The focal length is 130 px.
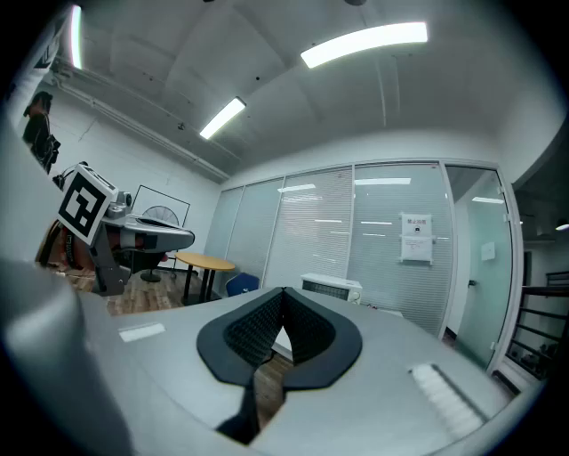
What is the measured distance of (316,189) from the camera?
174.8 cm

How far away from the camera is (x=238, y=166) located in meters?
3.199

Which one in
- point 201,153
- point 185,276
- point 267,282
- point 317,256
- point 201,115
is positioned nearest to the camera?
point 317,256

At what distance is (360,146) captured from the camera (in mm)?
1522

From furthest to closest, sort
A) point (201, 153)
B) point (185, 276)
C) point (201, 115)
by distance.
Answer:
point (201, 153) → point (185, 276) → point (201, 115)

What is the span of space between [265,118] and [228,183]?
1.831 metres

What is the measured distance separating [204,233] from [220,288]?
58.05 inches

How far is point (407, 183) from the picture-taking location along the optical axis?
3.660 ft

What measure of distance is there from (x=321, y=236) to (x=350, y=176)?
0.827 meters

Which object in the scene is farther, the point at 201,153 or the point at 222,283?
the point at 201,153

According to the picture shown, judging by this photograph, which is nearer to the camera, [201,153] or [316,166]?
[316,166]

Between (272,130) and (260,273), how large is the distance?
283.1 cm

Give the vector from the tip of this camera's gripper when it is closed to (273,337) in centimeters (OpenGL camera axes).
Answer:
(-0.3, -3.7, 1.8)

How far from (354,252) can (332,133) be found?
182.5 centimetres

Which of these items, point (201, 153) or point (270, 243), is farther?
point (201, 153)

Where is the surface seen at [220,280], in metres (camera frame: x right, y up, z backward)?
(-1.304, -1.124, -2.398)

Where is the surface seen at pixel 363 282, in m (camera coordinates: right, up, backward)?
(0.757, -0.572, -1.151)

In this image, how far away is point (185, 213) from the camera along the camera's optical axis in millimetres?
2756

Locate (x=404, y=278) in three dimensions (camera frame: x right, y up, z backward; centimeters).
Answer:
(108.9, -49.8, -95.3)

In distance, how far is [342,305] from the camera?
0.075 m

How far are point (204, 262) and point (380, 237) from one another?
2211 millimetres

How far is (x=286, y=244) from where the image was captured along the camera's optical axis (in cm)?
177.2

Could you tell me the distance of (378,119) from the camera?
143.2 centimetres

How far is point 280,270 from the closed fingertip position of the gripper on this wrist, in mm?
1700

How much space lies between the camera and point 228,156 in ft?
10.863

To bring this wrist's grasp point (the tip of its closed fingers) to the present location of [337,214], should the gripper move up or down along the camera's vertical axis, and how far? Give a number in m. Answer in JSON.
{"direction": "up", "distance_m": 0.170}

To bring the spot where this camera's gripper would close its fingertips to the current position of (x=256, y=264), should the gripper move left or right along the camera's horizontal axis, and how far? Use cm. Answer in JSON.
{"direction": "left", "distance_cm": 44.1}
